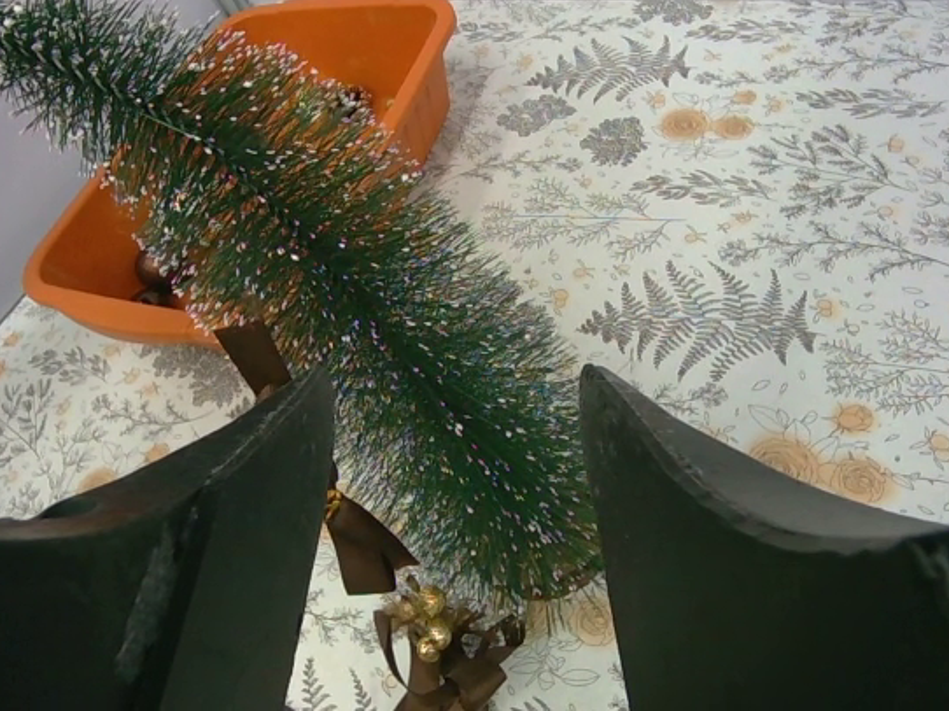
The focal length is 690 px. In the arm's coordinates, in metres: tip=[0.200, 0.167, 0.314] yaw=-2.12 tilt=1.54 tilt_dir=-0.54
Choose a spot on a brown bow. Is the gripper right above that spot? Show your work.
Brown bow: at (459, 683)
Spot straight below the gripper: (627, 658)
Offset right in the image ≈ -0.070 m
Offset up in the image ≈ -0.021 m
Image right, in the arm's axes = (cos(yaw), sin(yaw)) = (cos(-2.12), sin(-2.12)) = (-0.522, -0.853)
Image up, in the arm's axes = (-sin(yaw), cos(yaw)) = (0.853, -0.522)
Move = offset right × image right + offset up × image up = -0.070 × (-0.522, -0.853) + (-0.021) × (0.853, -0.522) = (0.019, 0.071) m
Goal = tip + move = (0.200, 0.167) + (0.019, 0.071) = (0.219, 0.238) m
Length of the move = √(0.019² + 0.071²) = 0.073 m
Lined up (within 0.02 m)? 0.073 ≥ 0.02, so no
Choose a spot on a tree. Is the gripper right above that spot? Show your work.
Tree: at (272, 193)
Spot straight below the gripper: (627, 658)
Offset right in the image ≈ -0.061 m
Offset up in the image ≈ 0.083 m
Image right, in the arm's axes = (cos(yaw), sin(yaw)) = (cos(-2.12), sin(-2.12)) = (-0.522, -0.853)
Image up, in the arm's axes = (-sin(yaw), cos(yaw)) = (0.853, -0.522)
Move = offset right × image right + offset up × image up = -0.061 × (-0.522, -0.853) + 0.083 × (0.853, -0.522) = (0.103, 0.009) m
Goal = tip + move = (0.200, 0.167) + (0.103, 0.009) = (0.303, 0.176) m
Length of the move = √(0.103² + 0.009²) = 0.103 m
Lined up (within 0.02 m)? 0.103 ≥ 0.02, so no
